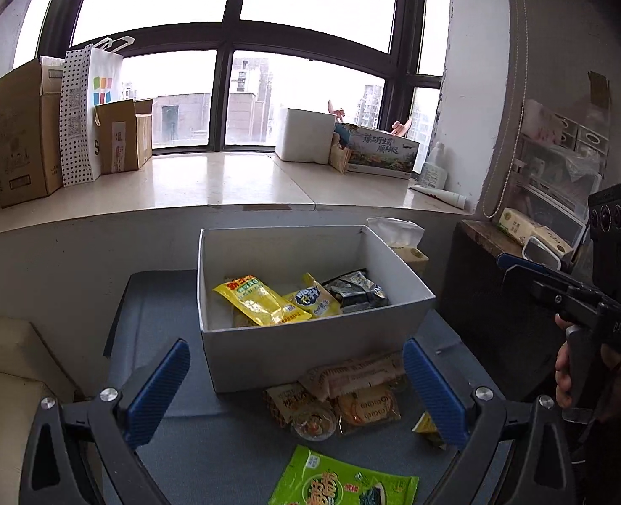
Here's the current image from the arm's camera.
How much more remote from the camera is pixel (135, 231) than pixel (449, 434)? 331 mm.
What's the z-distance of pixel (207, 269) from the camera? 402 mm.
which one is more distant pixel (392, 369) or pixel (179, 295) Pixel (179, 295).
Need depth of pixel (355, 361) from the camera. 293 mm.
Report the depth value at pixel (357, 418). 256 mm.
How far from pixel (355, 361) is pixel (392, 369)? 46 mm.
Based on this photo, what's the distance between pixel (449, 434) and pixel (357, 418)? 235 mm.
